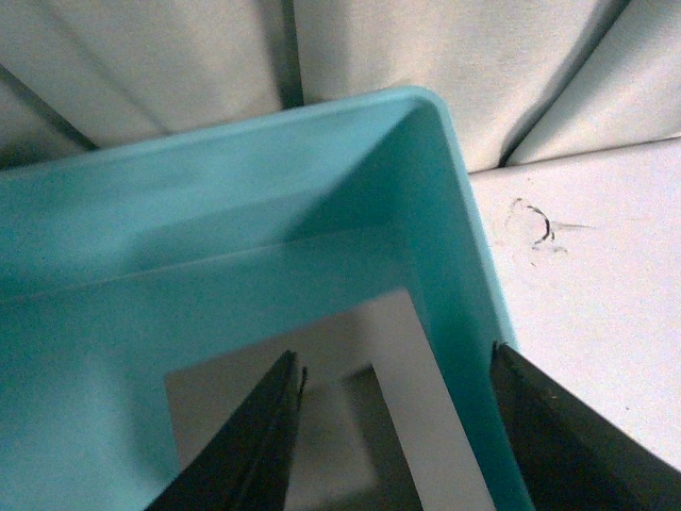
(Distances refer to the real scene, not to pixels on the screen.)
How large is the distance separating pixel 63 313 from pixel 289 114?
18.7 cm

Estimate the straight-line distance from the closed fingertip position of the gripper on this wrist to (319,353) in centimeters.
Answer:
4.6

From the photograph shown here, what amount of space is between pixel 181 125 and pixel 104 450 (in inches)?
6.86

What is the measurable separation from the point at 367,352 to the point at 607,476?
85 millimetres

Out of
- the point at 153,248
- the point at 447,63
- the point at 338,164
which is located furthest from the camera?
the point at 153,248

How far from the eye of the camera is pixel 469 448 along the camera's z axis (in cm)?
13.0

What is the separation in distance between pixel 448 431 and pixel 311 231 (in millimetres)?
128

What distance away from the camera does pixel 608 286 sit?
0.223 m

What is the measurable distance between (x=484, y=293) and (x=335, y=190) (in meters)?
0.086

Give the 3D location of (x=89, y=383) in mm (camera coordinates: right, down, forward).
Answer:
(-136, 67, 228)

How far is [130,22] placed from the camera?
0.105 m

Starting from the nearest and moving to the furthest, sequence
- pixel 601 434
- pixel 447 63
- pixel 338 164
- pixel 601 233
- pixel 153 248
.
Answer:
pixel 601 434
pixel 447 63
pixel 338 164
pixel 153 248
pixel 601 233

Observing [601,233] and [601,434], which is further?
[601,233]

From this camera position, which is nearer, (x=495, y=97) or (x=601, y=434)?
(x=601, y=434)

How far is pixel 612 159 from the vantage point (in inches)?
9.58

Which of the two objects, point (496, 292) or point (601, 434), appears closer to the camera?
point (601, 434)

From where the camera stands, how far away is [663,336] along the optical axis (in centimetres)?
21.4

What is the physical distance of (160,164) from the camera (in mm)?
149

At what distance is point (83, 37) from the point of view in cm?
10.8

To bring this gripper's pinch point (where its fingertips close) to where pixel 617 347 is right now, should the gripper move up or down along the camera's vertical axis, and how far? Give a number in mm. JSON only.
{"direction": "down", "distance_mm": 22}

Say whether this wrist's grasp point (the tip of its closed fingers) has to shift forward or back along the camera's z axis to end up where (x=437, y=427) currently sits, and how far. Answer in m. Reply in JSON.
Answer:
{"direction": "forward", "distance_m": 0.032}

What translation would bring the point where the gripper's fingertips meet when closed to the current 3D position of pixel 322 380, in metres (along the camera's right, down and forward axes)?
(-0.014, 0.017, 0.040)

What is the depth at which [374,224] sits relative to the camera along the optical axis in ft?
0.763

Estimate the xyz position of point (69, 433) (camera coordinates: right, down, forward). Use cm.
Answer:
(-14.3, 9.1, 22.1)

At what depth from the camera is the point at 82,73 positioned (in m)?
0.122

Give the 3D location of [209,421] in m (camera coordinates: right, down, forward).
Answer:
(-0.043, 0.052, 0.138)

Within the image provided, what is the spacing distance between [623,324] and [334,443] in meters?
0.170
